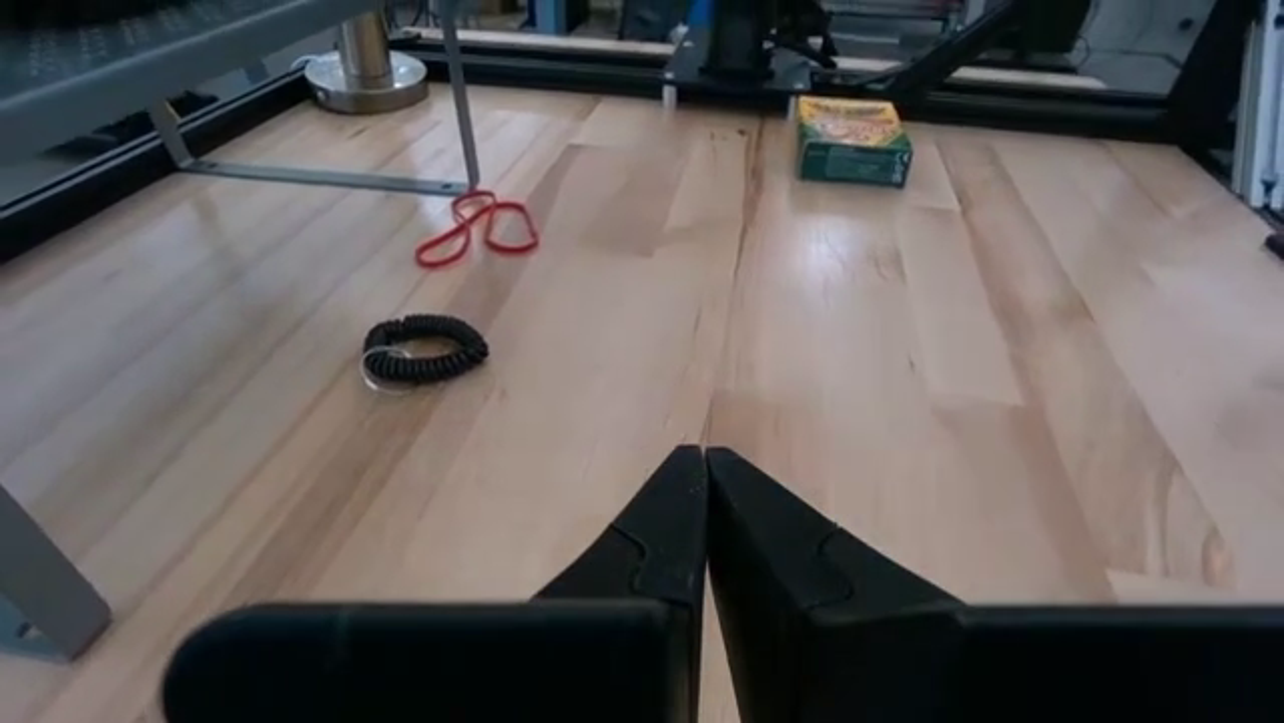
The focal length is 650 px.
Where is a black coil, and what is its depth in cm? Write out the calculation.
Position in the image: (404, 370)
Opposite edges: (364, 350), (488, 350)
Size in the image = 488 − 364 = 124 px
True size ≈ 5.4 cm
Distance from the camera = focal length × true size ÷ size in the image = 650 × 5.4 ÷ 124 = 28.3 cm
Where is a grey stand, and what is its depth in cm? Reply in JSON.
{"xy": [55, 613], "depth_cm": 17.5}
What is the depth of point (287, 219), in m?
0.393
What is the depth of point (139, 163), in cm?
41.9
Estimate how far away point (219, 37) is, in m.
0.204
